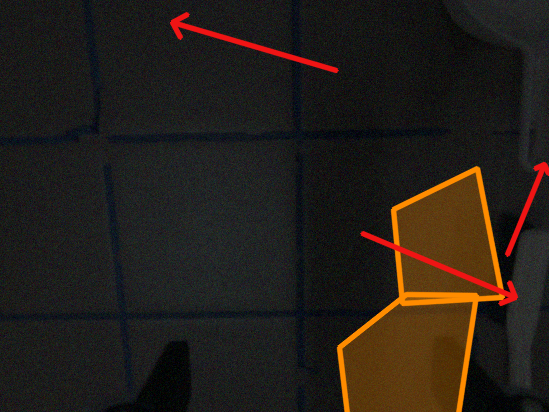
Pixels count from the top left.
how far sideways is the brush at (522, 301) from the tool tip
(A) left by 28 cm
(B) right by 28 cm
(B)
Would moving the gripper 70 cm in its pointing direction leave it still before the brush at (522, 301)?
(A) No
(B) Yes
(A)
